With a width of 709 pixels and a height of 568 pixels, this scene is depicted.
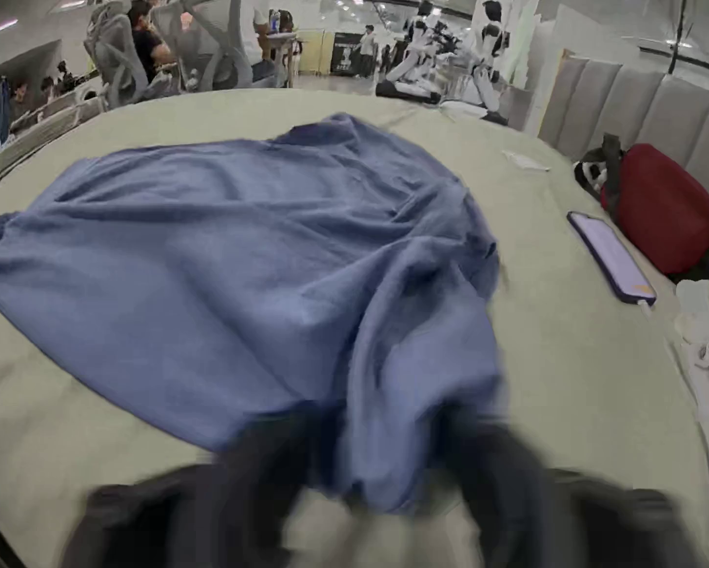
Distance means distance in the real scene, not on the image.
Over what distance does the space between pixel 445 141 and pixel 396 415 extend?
49.1 cm

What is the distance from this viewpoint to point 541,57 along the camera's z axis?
1.742m

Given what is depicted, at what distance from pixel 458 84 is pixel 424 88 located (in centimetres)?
47.4

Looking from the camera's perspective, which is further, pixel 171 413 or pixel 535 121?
pixel 535 121

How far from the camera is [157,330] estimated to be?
12.8 cm

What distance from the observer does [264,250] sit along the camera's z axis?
0.552ft

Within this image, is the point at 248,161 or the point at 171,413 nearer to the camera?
the point at 171,413

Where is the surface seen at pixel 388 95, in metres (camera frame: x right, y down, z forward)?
(0.373, -2.372, 2.962)

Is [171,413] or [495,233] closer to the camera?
[171,413]

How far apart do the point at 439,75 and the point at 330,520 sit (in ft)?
14.304

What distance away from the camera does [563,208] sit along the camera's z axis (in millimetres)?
313

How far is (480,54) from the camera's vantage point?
1803 millimetres

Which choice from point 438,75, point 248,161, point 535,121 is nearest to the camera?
point 248,161

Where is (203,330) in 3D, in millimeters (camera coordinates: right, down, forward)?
(-80, 24, 133)

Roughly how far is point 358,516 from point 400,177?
0.274 m

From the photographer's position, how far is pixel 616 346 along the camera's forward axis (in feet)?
0.487

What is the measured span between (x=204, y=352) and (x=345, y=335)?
2.88 inches

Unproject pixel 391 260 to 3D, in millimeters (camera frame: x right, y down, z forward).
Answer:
(18, -12, 138)

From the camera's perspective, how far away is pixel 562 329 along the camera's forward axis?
16.0cm

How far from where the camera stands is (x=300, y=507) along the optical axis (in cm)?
8.6

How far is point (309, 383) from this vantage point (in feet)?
0.363

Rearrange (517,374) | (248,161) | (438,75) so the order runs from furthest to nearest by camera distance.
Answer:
(438,75) → (248,161) → (517,374)

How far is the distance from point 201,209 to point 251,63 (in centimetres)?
132.3
